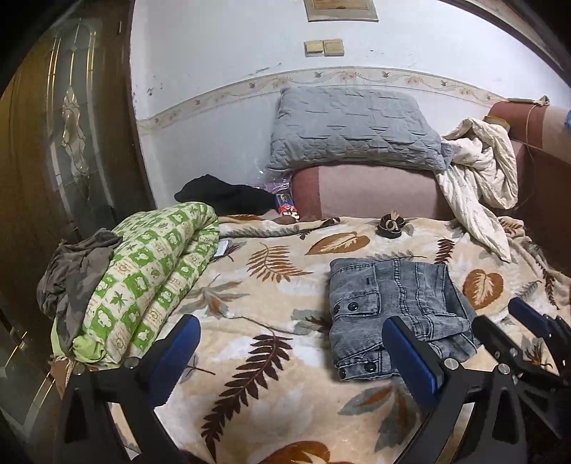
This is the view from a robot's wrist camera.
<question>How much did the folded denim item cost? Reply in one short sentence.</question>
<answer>I can't tell its price from the photo.</answer>
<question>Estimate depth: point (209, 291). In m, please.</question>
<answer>0.413 m.</answer>
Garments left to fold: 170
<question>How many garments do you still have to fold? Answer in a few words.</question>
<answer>170 garments</answer>
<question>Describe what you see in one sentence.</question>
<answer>Two black gripper arms reach over a bed with a leaf-patterned cover, on which lie a folded denim garment, a rolled green-and-white quilt and other cloth items, with a grey quilted pillow at the headboard.</answer>
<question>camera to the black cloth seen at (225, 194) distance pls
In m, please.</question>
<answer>0.714 m.</answer>
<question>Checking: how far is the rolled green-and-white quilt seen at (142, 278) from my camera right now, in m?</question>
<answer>0.299 m.</answer>
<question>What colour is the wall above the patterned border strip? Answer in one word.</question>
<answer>White</answer>
